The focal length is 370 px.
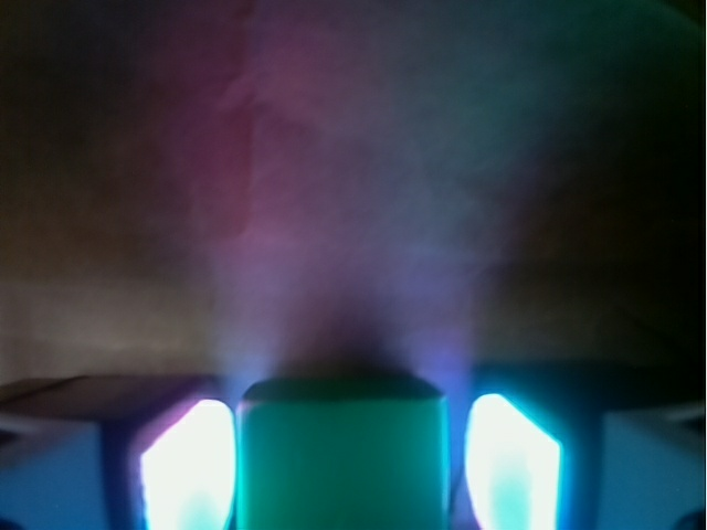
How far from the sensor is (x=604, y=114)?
87mm

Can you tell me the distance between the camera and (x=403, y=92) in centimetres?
8.7

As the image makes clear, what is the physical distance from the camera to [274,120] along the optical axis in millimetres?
88

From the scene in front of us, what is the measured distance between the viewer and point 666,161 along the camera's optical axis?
0.290 ft

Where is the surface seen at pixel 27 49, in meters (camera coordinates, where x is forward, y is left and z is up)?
(0.085, 0.082, 0.059)

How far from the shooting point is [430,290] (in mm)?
91

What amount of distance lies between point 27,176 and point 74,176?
0.047 feet

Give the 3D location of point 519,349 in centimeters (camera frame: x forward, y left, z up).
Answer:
(9.3, -4.8, -2.0)

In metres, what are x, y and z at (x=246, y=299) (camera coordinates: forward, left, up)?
(0.092, 0.022, -0.007)

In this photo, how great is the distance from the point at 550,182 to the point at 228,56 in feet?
0.281

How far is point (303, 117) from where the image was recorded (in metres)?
0.088

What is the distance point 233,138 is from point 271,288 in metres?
0.038

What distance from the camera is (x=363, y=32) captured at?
0.280 feet

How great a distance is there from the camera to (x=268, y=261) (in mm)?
91

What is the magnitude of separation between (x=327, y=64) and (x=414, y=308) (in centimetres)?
6.4

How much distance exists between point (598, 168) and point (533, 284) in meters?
0.034

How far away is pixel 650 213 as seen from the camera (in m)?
0.090
